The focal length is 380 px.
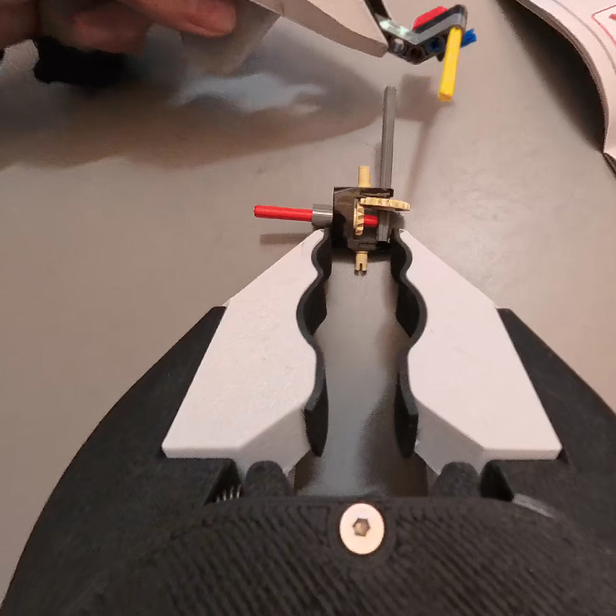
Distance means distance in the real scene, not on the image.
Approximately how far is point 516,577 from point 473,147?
0.505 ft

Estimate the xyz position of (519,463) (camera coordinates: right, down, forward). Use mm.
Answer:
(35, 25, 60)

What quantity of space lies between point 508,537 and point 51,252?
19.6 centimetres

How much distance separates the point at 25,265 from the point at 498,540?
20.2 cm

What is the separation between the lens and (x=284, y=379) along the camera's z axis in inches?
3.08

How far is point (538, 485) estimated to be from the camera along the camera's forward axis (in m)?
0.057

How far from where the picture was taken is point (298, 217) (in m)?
0.145

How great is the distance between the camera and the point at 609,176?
0.136m

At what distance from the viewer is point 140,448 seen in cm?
7.1

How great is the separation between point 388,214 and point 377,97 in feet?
0.217

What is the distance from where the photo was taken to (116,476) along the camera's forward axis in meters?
0.067

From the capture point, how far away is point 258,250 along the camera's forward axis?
0.162 meters

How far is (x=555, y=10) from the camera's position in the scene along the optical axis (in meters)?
0.133

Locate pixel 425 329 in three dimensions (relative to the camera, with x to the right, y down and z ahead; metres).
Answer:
(0.027, 0.005, 0.085)

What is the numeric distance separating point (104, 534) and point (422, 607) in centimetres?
4.4

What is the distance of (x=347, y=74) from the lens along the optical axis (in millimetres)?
168

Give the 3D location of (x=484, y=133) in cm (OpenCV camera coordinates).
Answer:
(7.9, -7.8, 15.0)

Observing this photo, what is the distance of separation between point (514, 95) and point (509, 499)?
0.169 metres
